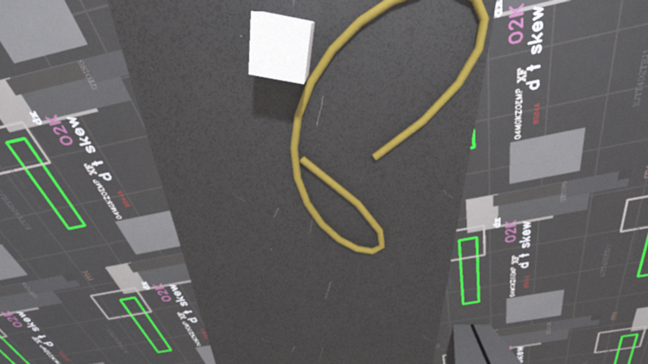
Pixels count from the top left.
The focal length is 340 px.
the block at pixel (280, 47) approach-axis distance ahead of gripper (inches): 6
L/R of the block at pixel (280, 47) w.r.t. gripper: left
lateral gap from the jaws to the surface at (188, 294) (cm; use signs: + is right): -18
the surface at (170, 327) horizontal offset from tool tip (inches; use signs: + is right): -8
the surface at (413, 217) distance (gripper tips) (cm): 18
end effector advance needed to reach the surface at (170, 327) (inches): 6
